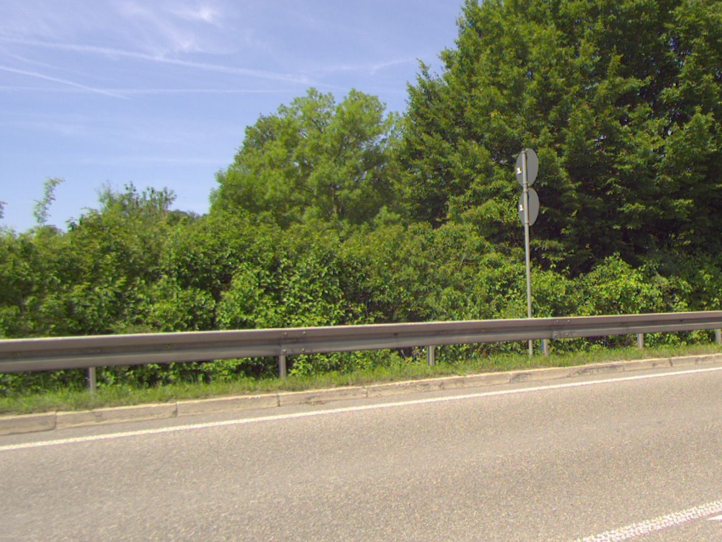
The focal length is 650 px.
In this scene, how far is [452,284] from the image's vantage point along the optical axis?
12412 mm

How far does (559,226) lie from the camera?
51.4 feet

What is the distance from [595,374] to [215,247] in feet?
19.7

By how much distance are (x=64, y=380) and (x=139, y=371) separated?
90 cm

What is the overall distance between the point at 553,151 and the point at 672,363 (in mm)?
6721

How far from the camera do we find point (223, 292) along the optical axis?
10.0 meters

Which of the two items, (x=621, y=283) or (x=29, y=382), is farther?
(x=621, y=283)

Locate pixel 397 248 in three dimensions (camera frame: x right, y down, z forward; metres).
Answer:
(0.70, -0.41, 12.25)

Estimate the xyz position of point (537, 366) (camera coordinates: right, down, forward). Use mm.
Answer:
(2381, 1235, 8501)

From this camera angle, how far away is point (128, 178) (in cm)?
3818

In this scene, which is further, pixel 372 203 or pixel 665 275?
pixel 372 203

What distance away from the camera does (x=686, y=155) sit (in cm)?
1364

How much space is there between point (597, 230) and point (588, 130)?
2289mm

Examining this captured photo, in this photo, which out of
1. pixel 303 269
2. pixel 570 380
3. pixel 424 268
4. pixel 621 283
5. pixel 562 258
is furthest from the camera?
pixel 562 258

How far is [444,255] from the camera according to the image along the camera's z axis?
12852 millimetres

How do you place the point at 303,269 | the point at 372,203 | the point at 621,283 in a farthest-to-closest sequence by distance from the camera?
the point at 372,203, the point at 621,283, the point at 303,269

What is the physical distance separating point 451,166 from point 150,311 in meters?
6.95

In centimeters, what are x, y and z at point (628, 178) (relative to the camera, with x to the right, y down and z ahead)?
(633, -213, 1466)

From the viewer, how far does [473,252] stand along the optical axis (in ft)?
43.2

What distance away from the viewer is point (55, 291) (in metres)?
9.10

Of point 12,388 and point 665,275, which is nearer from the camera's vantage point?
point 12,388

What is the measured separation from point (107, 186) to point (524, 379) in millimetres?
37732

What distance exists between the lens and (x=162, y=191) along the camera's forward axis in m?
37.7
